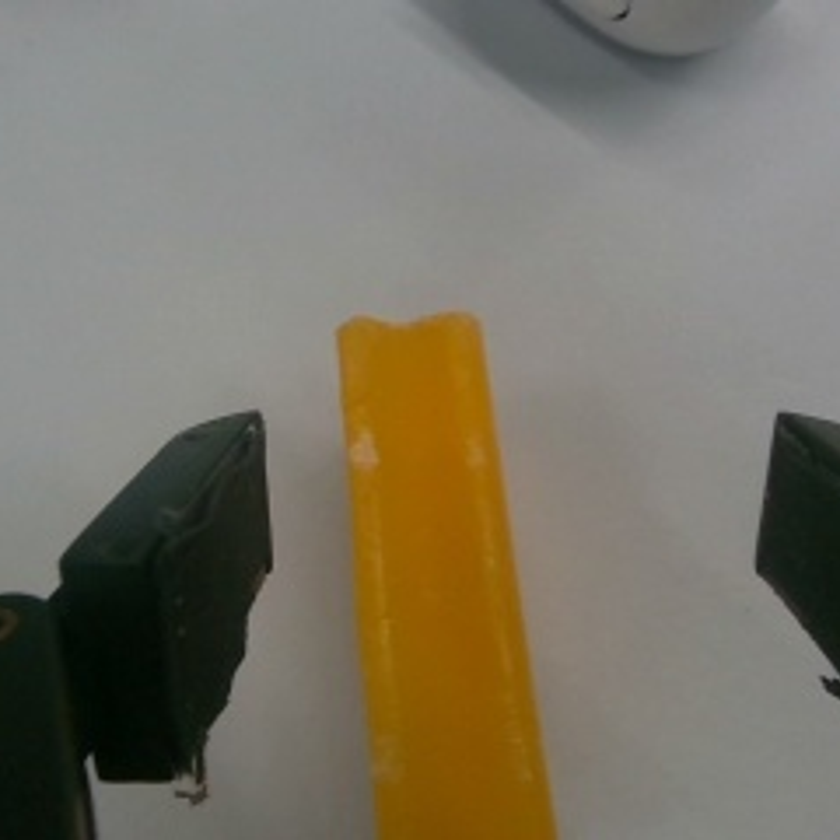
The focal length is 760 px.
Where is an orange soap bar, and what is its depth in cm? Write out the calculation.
Position in the image: (449, 684)
Endpoints: (357, 588), (511, 573)
Size in pixels = √((511 − 357)² + (588 − 573)²) = 155 px
Real size ≈ 2.6 cm
Depth = focal length × real size ÷ size in pixels = 760 × 2.6 ÷ 155 = 12.7 cm
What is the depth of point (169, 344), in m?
0.217
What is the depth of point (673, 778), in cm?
17.9
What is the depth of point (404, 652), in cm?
12.3
